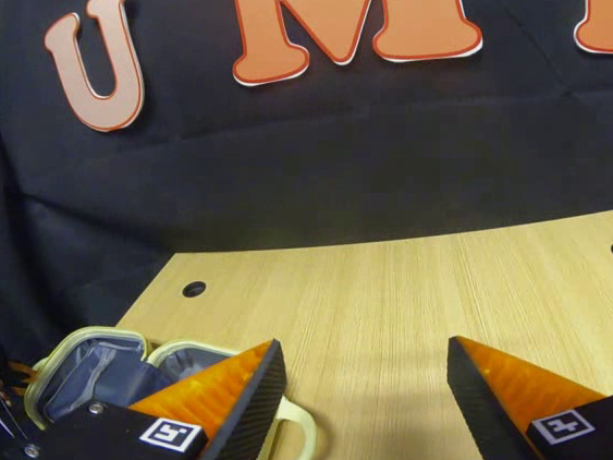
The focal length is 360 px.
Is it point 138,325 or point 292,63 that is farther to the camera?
point 138,325

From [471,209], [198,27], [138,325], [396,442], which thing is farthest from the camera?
[138,325]

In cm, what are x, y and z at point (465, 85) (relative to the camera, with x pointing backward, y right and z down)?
(-39.7, 21.0, -21.9)

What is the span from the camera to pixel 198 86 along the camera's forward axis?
47.5 centimetres

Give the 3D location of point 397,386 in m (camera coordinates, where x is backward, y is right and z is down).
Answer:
(-0.390, 0.106, 0.227)

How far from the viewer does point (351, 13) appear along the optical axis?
0.358m

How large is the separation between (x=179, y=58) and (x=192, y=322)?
49.2cm

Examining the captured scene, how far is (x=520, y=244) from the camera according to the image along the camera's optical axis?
0.531 meters

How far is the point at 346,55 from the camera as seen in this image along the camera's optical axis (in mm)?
401

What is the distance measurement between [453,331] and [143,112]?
0.623 metres

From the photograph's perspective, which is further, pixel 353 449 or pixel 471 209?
pixel 471 209

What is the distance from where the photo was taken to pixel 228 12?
38.8cm

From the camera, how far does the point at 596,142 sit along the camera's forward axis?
40.0cm

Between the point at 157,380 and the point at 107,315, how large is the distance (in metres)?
0.477

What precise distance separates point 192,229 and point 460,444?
2.050ft

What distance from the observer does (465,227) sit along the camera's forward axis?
576mm

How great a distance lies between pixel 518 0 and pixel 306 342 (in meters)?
0.617

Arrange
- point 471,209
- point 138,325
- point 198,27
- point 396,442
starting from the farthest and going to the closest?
point 138,325 > point 471,209 > point 198,27 > point 396,442

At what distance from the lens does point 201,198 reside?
63.0cm

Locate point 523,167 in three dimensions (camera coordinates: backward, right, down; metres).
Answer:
(-0.468, 0.341, -0.107)

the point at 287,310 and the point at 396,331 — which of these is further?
the point at 287,310

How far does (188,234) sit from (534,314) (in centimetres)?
65.1

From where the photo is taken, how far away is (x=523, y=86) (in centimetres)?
37.5
